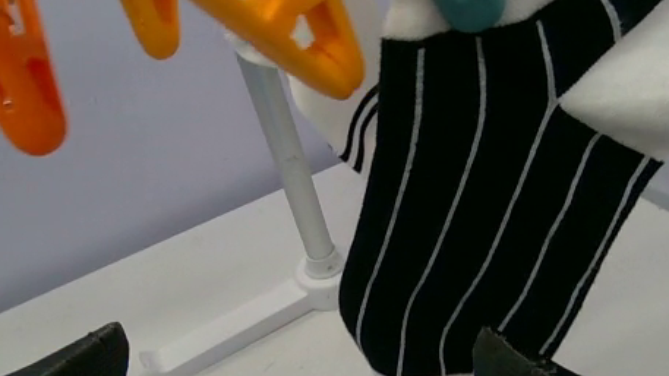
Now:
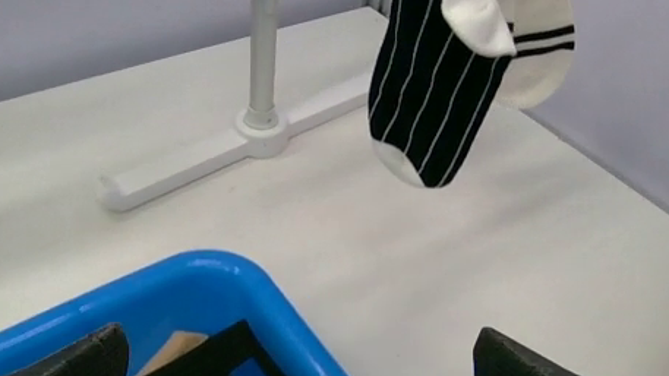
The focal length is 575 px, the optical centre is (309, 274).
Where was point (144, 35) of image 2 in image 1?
[232, 179]
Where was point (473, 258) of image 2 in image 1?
out of view
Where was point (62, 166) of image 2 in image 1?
hidden
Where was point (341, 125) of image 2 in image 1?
hidden
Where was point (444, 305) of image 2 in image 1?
out of view
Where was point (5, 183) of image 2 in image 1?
hidden
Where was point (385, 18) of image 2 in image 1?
hidden
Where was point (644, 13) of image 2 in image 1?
out of view
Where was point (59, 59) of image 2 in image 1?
[152, 216]
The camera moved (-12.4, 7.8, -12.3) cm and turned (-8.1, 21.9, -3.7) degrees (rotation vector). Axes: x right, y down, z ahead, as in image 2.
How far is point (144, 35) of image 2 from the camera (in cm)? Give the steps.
In image 1: (232, 179)
Lens distortion: small
Corrected for the turn = (232, 179) rotated by (8.1, -21.9, 3.7) degrees = (-14, 58)
Parallax in x = -14 − 144 = -158 px
Pixels from centre = -14 − 309 = -323 px
Depth = (focal length × move right − pixels from centre × move ahead) ÷ parallax = (575 × (-12.4) − (-323) × (-12.3)) ÷ (-158) = (-7130 − 3972.9) ÷ (-158) = -11102.9 ÷ (-158) = 70.3 cm
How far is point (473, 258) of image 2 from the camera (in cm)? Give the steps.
In image 1: out of view, so can't triangulate
Depth ≈ 52.1 cm
